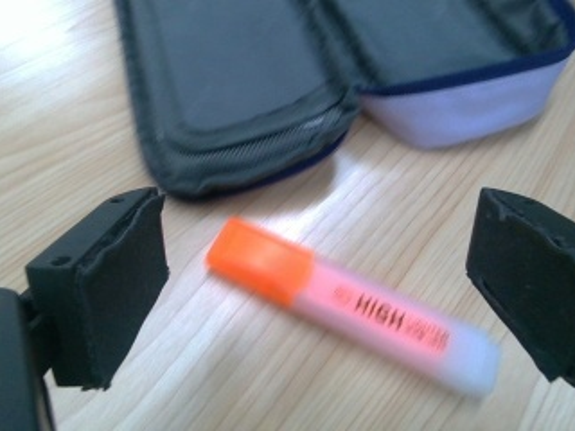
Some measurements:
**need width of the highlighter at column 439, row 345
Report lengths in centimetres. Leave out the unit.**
2.3

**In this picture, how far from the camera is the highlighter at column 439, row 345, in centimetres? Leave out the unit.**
14.6

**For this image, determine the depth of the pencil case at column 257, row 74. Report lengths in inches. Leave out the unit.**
7.4

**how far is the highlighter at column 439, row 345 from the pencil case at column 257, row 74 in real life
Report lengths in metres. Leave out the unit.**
0.143

